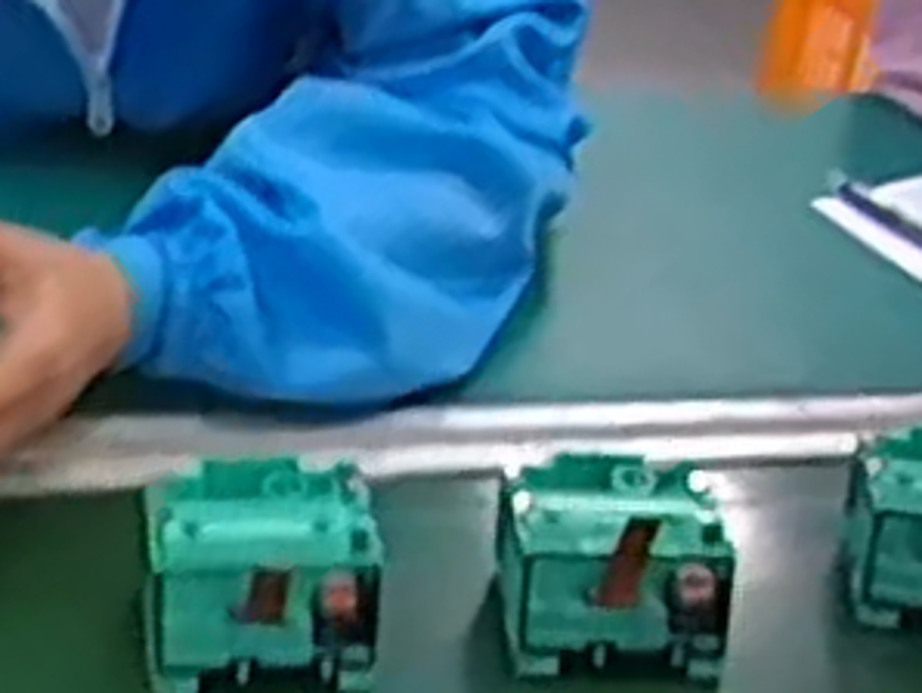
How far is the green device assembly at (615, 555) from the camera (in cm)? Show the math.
Opposite edges: (494, 569), (736, 569)
Real span ≈ 8.2 cm
Apparent span = 736 - 494 = 242 px
Focal length ≈ 2050 px
Depth = focal length · real span / apparent span = 2050 · 8.2 / 242 = 69.5 cm
